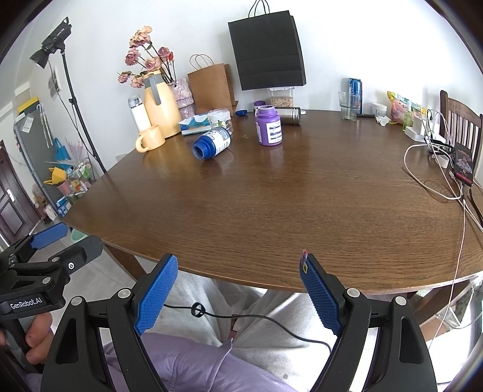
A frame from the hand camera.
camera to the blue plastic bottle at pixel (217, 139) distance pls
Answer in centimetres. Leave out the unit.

43.2

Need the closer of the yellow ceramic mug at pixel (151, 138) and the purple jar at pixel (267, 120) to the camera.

purple jar

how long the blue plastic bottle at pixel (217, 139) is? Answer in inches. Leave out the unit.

4.1

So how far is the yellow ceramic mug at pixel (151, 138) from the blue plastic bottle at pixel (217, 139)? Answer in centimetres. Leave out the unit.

35.2

